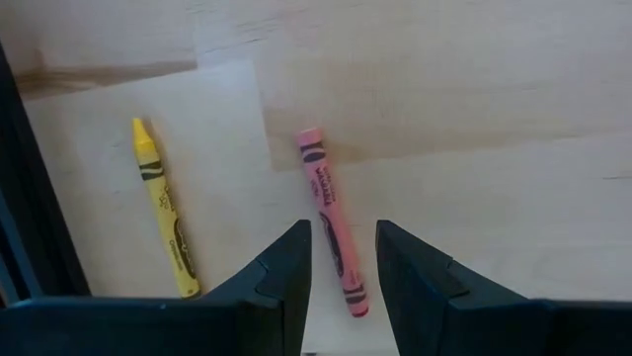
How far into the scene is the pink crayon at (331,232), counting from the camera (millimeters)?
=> 130mm
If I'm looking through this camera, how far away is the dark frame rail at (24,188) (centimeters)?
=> 14.4cm
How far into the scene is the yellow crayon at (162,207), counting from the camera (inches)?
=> 5.6in
